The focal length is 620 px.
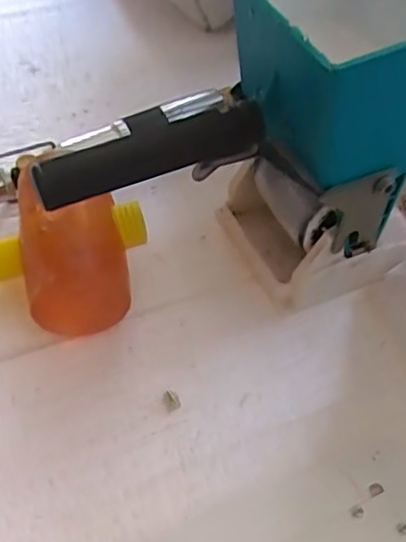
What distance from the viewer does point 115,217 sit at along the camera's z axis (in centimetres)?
40.4

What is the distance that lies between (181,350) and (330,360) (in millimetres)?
98

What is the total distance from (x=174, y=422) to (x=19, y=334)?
12.0 centimetres

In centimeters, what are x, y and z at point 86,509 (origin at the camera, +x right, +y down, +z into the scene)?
(-6.5, 13.3, 33.4)

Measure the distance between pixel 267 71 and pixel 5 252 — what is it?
0.650ft

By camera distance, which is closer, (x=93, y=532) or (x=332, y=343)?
(x=93, y=532)

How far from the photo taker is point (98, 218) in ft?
1.313

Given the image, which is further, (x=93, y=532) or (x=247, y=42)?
(x=247, y=42)

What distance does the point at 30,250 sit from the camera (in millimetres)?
380

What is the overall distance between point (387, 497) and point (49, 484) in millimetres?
190

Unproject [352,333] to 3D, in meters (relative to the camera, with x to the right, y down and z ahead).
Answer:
(0.099, 0.042, 0.408)

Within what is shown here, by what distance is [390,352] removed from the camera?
0.399 meters

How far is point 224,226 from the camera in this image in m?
0.463

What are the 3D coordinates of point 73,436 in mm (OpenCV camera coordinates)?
(-78, 99, 365)

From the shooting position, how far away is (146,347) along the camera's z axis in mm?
409

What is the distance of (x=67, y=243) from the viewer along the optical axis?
0.377m

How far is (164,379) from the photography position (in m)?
0.393

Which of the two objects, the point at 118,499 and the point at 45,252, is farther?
the point at 45,252

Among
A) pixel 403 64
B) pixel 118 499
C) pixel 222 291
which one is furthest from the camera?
pixel 222 291

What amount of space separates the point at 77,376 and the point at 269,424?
12.5 centimetres

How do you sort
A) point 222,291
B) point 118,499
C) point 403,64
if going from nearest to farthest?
point 403,64 → point 118,499 → point 222,291

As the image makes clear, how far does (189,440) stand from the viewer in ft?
1.189

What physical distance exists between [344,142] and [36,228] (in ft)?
0.623
